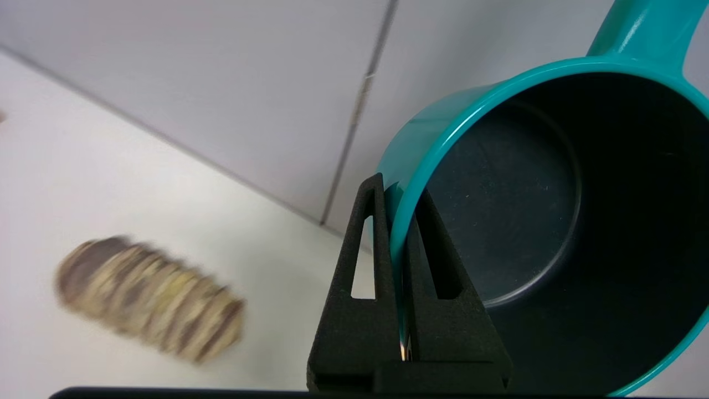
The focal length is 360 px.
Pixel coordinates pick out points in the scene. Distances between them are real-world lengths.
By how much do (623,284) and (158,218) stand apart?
0.39 meters

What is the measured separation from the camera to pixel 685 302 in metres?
0.10

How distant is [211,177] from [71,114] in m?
0.18

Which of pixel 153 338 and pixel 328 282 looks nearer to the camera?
pixel 153 338

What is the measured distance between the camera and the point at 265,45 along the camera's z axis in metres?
0.26

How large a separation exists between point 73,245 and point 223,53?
0.756ft

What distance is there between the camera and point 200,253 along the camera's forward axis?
1.181 ft

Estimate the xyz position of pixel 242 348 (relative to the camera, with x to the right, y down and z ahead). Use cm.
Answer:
(-10.3, 13.2, 32.2)

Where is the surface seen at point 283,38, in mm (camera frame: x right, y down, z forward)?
(-52, -114, 250)

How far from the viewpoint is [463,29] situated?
0.20 m

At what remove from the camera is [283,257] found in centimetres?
38.0

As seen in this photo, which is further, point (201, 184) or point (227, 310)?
point (201, 184)

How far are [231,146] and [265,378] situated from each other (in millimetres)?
228

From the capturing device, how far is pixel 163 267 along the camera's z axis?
12.02 inches

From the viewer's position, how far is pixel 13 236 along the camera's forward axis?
12.80 inches

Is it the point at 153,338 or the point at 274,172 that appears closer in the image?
the point at 153,338

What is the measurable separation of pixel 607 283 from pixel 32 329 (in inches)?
15.57

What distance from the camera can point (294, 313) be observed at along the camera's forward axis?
350 millimetres

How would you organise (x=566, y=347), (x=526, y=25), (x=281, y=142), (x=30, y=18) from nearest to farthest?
1. (x=566, y=347)
2. (x=526, y=25)
3. (x=281, y=142)
4. (x=30, y=18)

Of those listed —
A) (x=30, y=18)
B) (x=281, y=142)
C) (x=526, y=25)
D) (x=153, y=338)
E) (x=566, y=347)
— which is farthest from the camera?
(x=30, y=18)

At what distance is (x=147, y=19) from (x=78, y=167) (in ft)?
0.61

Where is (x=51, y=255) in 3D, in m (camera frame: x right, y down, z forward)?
(-0.279, 0.049, 0.325)

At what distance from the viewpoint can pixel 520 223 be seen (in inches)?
4.95
